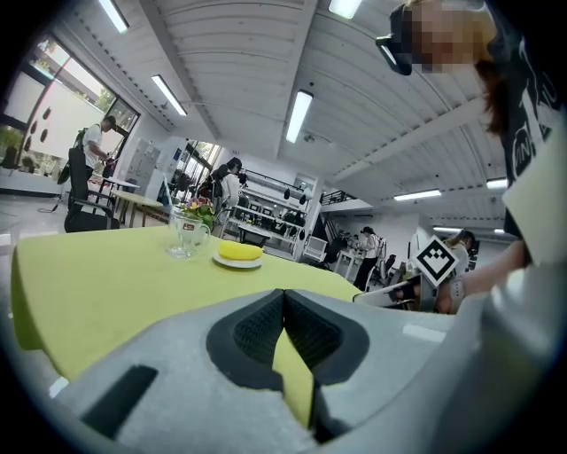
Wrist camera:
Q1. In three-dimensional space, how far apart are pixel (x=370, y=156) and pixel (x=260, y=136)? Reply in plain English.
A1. roughly 2.66 meters

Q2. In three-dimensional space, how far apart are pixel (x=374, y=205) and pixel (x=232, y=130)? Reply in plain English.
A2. roughly 5.05 meters

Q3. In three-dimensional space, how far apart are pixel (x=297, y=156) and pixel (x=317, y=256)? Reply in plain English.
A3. roughly 2.80 meters

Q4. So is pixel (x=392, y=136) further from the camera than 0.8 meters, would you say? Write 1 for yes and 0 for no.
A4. 1

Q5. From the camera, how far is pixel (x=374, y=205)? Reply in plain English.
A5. That's 4.17 meters.

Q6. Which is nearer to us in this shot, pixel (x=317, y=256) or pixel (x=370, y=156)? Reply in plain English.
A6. Pixel (x=370, y=156) is nearer the lens.

